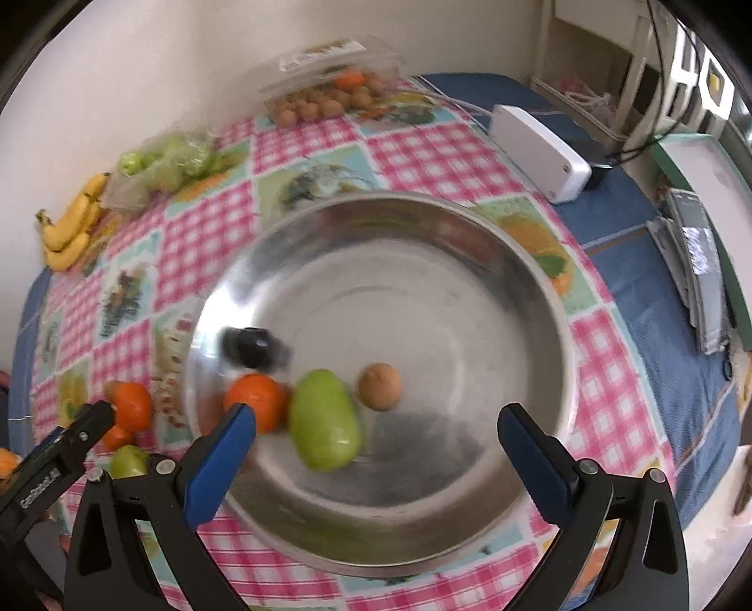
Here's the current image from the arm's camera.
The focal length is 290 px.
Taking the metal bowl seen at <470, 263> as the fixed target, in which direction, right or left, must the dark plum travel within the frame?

right

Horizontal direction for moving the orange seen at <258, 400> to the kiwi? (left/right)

right

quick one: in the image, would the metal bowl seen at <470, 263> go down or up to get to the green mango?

down

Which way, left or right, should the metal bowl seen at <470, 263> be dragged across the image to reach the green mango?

left

